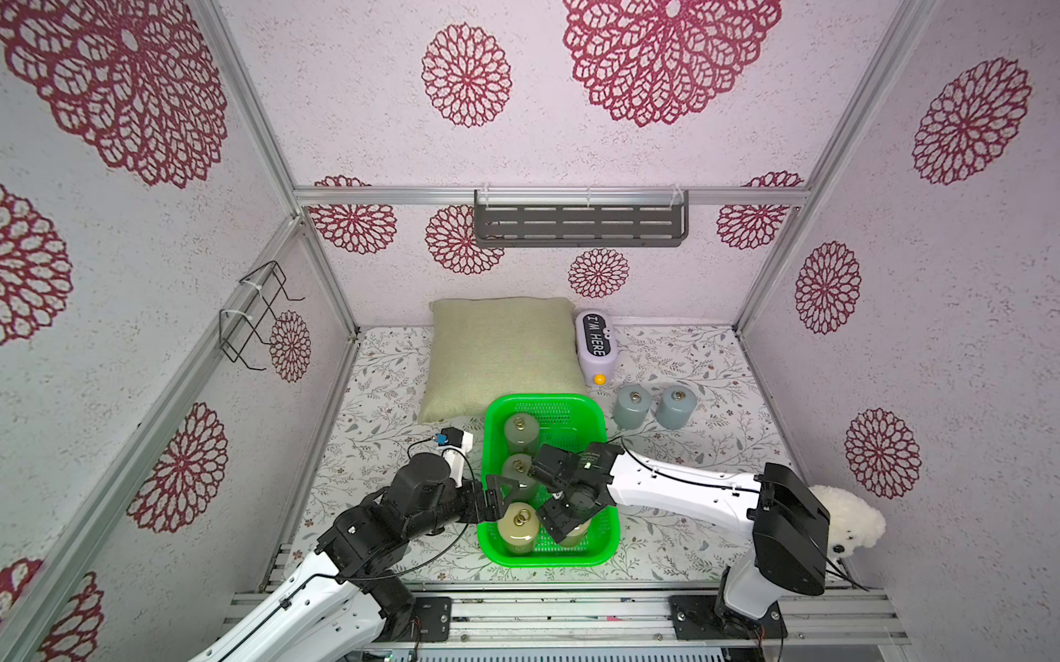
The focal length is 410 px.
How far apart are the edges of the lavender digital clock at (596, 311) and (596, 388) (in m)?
0.22
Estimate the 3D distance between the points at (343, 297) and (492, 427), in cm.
62.4
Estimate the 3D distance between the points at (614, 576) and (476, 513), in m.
0.37
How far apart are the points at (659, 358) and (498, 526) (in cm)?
66.5
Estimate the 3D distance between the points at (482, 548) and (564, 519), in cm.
16.6
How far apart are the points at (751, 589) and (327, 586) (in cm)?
55.9
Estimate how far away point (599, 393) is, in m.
1.09
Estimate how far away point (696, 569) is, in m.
0.81
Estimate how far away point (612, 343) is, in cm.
106.2
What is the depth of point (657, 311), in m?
1.26
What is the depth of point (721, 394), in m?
1.09
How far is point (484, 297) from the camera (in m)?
1.20
